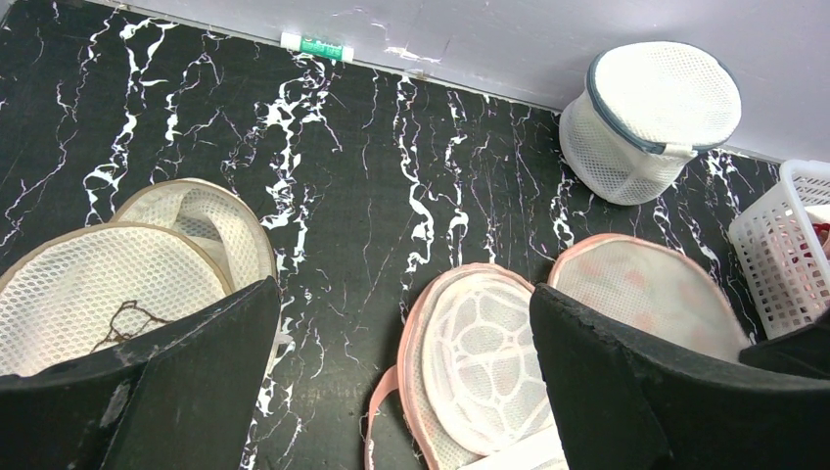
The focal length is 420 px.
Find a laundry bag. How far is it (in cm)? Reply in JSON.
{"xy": [652, 115], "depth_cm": 42.1}
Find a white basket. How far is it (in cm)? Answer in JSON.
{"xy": [785, 264], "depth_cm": 46.8}
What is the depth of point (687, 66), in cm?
45.5
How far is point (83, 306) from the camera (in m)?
0.29
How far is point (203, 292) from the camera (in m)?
0.31
